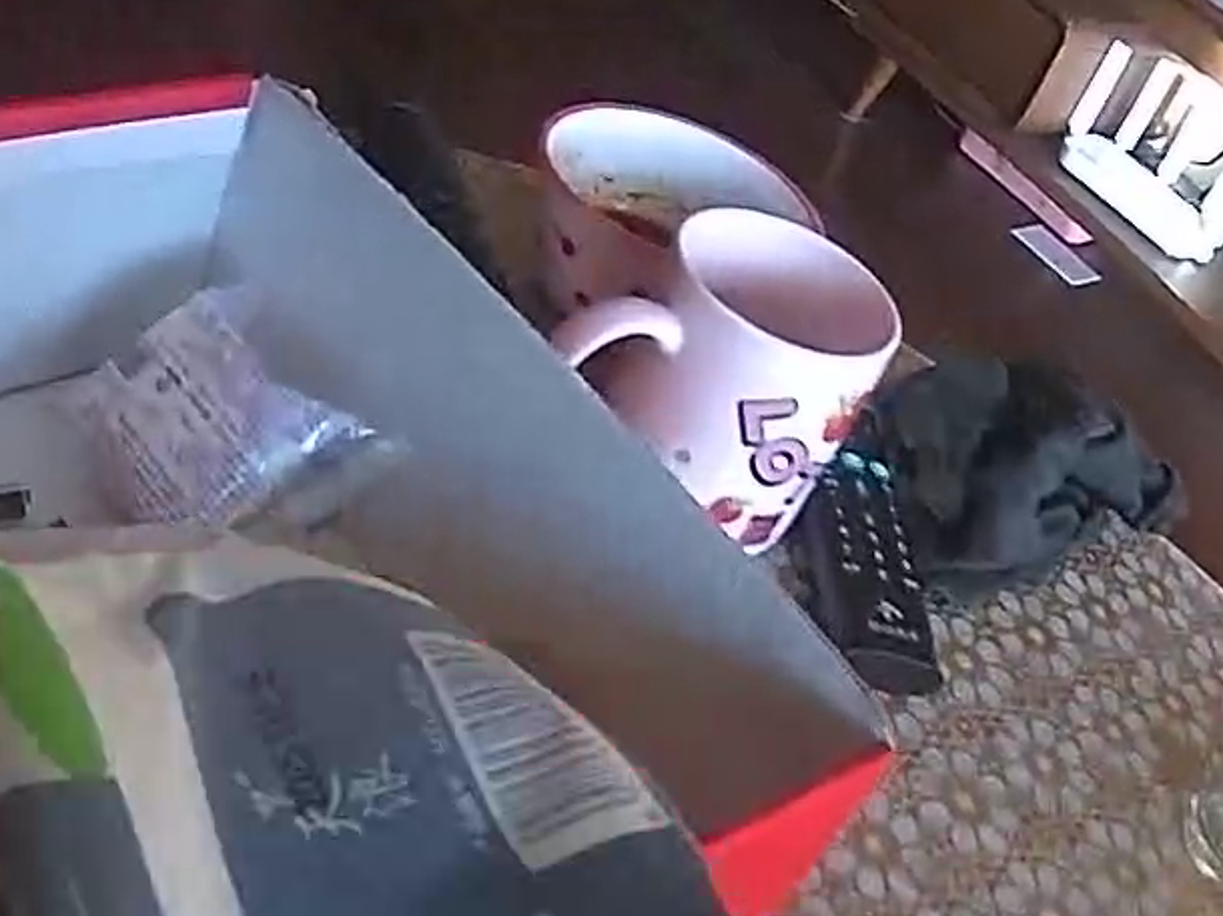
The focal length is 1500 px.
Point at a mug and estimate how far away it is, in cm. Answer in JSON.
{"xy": [760, 417], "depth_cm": 46.5}
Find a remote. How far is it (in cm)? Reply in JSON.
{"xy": [861, 580], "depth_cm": 50.2}
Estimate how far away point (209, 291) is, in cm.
43.6
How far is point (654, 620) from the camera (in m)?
0.362
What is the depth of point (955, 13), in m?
1.776
